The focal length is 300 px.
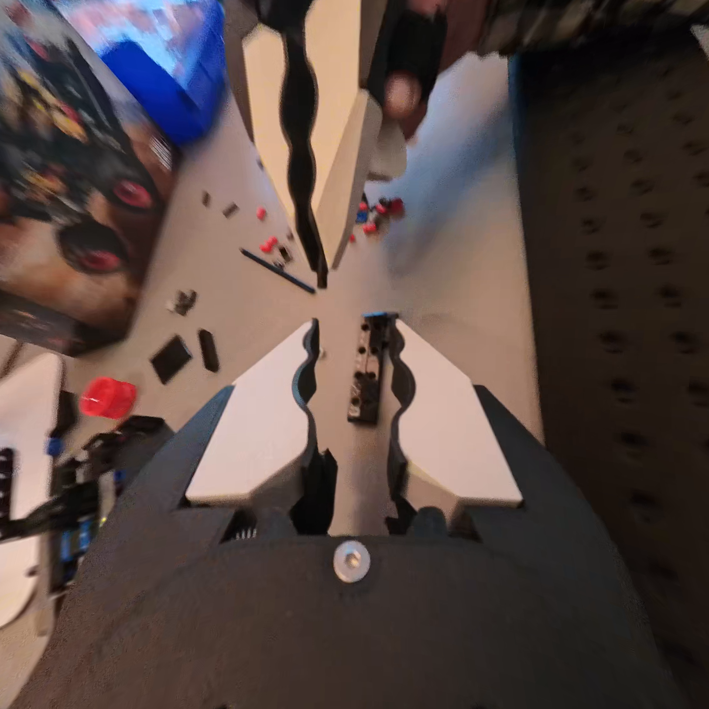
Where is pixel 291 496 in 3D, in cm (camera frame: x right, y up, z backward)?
(-1.5, -3.4, -7.1)

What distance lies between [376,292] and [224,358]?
0.126 metres

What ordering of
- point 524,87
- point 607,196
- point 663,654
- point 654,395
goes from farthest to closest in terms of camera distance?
point 524,87 > point 607,196 > point 654,395 > point 663,654

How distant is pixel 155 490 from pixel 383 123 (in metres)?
0.162

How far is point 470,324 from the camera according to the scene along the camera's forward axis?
0.176 m

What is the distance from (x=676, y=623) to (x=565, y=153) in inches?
8.61

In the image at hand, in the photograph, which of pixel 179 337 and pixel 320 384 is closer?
pixel 320 384

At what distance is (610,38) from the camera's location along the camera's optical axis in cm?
19.2

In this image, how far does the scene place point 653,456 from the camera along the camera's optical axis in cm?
11.3

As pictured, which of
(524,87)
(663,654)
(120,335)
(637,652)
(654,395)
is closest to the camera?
(637,652)

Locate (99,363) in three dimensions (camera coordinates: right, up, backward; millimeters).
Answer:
(-238, -8, -278)

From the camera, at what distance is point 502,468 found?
0.224ft

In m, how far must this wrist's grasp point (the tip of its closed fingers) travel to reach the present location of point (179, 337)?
0.179

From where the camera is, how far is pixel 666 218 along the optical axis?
14.2 cm

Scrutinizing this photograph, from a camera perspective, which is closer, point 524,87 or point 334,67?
point 334,67

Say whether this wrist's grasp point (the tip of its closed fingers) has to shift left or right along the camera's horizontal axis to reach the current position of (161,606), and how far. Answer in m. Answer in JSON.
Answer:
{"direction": "left", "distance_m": 0.029}

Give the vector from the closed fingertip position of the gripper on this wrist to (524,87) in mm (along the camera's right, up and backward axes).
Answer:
(118, 169, -54)

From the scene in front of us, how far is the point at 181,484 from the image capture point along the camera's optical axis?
6.5 cm

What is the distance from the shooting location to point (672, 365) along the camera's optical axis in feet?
0.397

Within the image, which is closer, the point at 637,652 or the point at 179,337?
the point at 637,652

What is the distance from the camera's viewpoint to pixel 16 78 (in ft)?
0.734

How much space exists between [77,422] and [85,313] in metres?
0.096

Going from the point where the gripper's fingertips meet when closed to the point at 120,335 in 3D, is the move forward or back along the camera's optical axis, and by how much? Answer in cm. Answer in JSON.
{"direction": "forward", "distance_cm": 12.0}

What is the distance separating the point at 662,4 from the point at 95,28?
580mm

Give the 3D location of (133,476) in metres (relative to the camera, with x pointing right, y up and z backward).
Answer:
(-0.119, -0.066, -0.160)

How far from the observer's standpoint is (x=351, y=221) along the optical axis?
129 millimetres

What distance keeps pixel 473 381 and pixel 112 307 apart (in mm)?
308
